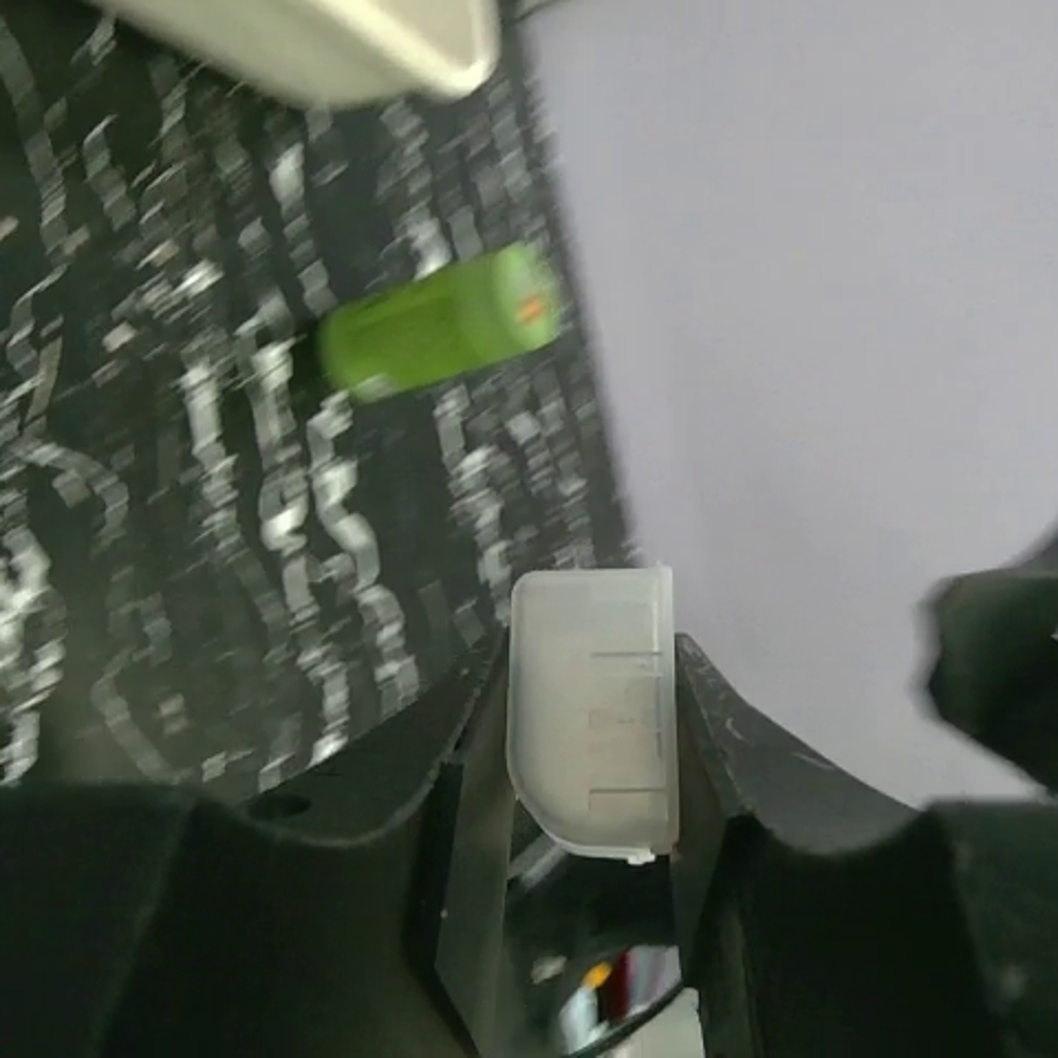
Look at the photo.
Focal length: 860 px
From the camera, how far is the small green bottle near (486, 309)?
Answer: 39 cm from the camera.
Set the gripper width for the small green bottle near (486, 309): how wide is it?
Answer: Best guess: 5 cm.
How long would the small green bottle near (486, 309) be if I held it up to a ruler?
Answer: Best guess, 12 cm.
